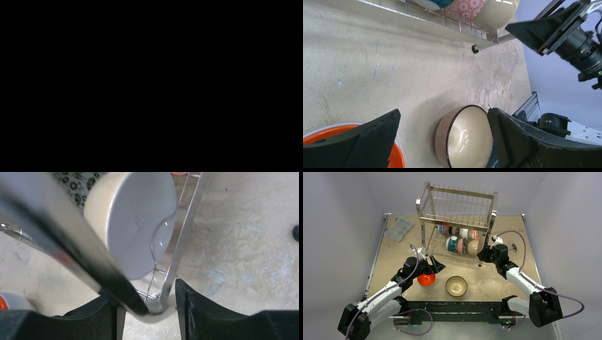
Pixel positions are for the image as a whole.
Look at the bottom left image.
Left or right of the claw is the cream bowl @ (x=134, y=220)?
Left.

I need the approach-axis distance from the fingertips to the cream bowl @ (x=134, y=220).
About 3 cm.

